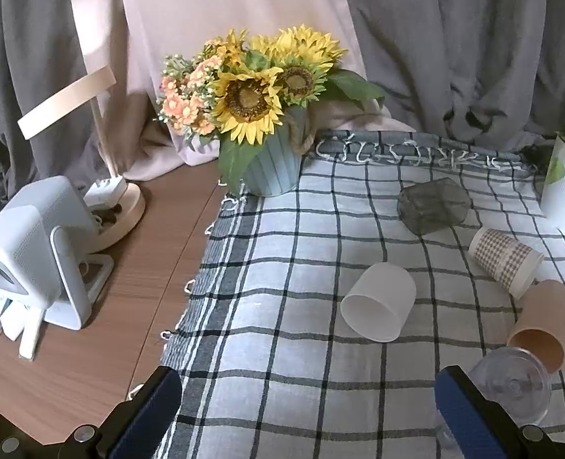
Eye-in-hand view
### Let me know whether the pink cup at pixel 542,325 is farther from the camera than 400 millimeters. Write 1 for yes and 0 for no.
0

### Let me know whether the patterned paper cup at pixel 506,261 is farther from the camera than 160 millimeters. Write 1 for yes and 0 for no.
1

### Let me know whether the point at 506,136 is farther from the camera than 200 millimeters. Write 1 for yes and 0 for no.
1

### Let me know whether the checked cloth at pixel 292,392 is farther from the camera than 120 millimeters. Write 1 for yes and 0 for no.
1

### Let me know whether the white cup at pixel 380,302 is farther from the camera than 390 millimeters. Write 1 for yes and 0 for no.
0

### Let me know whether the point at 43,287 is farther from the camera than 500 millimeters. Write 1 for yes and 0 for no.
0

